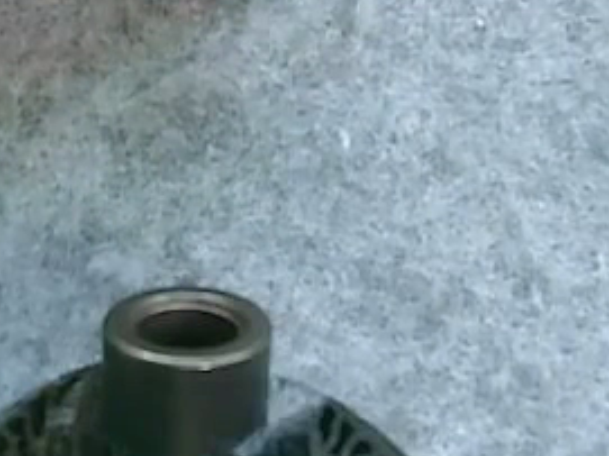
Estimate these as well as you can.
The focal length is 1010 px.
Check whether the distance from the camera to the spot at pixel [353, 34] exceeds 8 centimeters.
yep
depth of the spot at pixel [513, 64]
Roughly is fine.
Roughly 7 inches.
